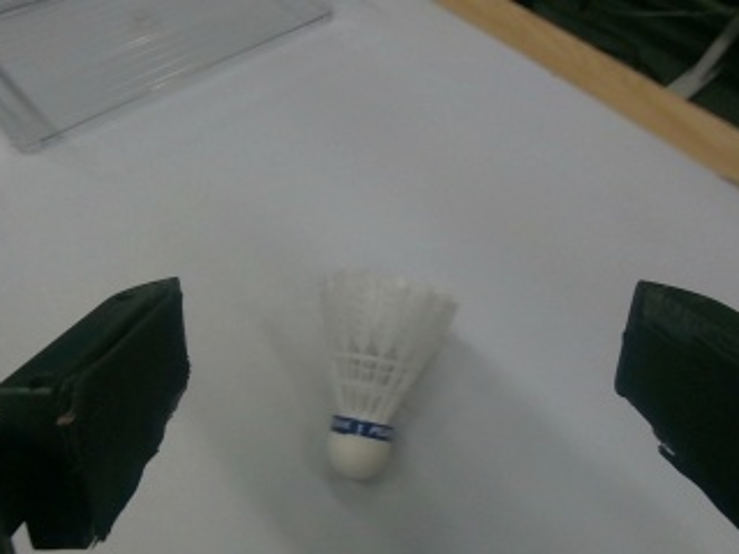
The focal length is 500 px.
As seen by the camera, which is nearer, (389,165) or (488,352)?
(488,352)

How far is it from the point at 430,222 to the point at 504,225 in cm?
4.5

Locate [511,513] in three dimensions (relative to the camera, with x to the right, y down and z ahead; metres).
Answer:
(0.060, 0.100, 0.213)

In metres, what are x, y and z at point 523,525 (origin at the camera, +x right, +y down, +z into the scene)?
(0.064, 0.104, 0.211)

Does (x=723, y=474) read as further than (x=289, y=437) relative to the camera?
No

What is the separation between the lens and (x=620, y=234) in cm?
30.7

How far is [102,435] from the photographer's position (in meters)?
0.063

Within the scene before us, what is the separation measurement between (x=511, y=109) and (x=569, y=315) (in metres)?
0.164

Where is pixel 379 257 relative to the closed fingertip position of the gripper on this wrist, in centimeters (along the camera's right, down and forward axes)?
(0.1, -1.7, 16.2)

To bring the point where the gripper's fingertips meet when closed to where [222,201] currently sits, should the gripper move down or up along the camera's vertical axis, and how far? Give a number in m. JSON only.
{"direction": "up", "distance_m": 0.049}

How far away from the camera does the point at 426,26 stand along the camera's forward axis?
39.9cm

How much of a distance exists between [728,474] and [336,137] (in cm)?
28.5

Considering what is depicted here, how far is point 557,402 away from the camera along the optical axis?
243mm

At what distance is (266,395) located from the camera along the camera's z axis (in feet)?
0.741

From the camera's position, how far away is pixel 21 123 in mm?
293

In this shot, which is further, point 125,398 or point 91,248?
point 91,248

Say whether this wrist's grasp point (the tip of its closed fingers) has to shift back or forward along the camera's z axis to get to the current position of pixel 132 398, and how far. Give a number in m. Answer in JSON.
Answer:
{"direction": "back", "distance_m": 0.043}

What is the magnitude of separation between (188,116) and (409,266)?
17.2 centimetres

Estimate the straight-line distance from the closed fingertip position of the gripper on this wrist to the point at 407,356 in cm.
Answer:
9.4

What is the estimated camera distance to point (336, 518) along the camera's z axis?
20.3cm

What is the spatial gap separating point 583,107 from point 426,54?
122 millimetres

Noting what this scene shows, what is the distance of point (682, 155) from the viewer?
1.164 ft

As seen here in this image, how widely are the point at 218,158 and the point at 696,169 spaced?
0.317 m

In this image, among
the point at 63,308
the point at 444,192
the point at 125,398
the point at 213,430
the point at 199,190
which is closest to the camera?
the point at 125,398

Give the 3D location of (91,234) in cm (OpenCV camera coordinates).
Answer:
(-14.8, -2.3, 26.0)

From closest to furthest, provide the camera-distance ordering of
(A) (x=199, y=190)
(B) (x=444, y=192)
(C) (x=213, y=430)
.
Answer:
(C) (x=213, y=430) < (A) (x=199, y=190) < (B) (x=444, y=192)

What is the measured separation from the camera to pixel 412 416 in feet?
0.755
